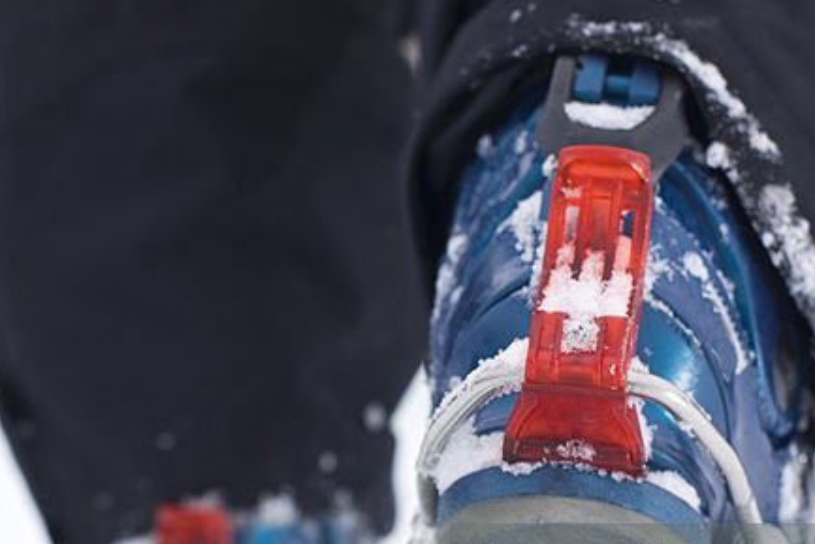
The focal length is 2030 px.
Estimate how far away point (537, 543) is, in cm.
56.8
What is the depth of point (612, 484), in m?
0.56
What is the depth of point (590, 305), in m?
0.57
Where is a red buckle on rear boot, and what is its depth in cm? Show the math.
Position in the image: (588, 317)
Opposite edges: (569, 460), (607, 147)
Apparent span = sqrt((607 - 569)^2 + (460 - 147)^2) = 315 px
Physical span: about 8.8 cm
Depth = focal length * physical span / apparent span = 2030 * 8.8 / 315 = 56.7 cm
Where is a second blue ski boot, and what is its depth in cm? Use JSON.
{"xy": [612, 465], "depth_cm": 56.4}
